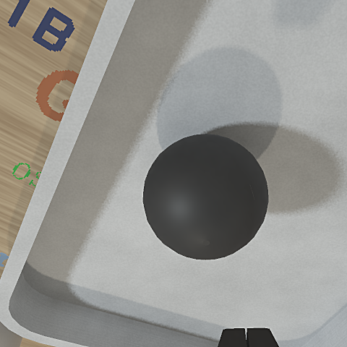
- which one closer to camera, the tray seen at [335, 147] or the ball seen at [205, 196]?
- The ball is closer to the camera.
- What depth would a depth sensor at the camera report for point [48, 228]? Round it.
- Roughly 21cm.
- What's the camera depth reading for point [207, 38]? Round it.
- 16cm, roughly.
- What is the depth value of point [293, 15]? Round it.
- 15cm or so.
- Tell which is farther away: point [334, 335] or point [146, 53].
- That's point [334, 335].
- What is the distance between the camera and point [21, 297]? Round it.
- The depth is 23cm.
- Find the distance between point [70, 312] and the camera. Round it.
- Maybe 24cm.
- What's the length of the vector from the ball seen at [205, 196] to the tray seen at [335, 147]? Round it.
- Estimated: 6cm.
